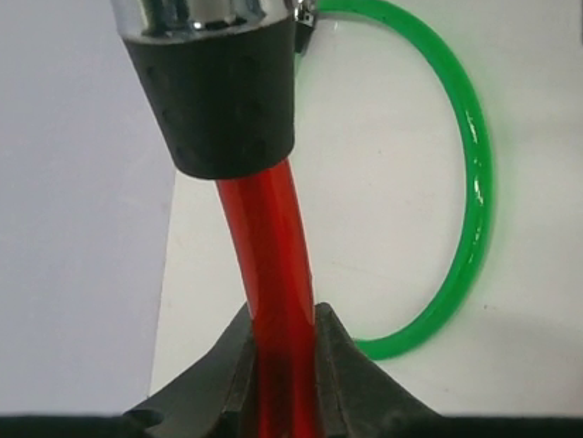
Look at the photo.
The distance between the lens and the surface at (373, 296) is 31.7 centimeters.
The z-distance from the camera to the surface at (158, 308) is 54.4 centimeters.
The distance between the lens and the surface at (331, 229) is 35.2 centimeters.
Between the surface at (309, 195) and the surface at (417, 393), the lens is nearest to the surface at (417, 393).
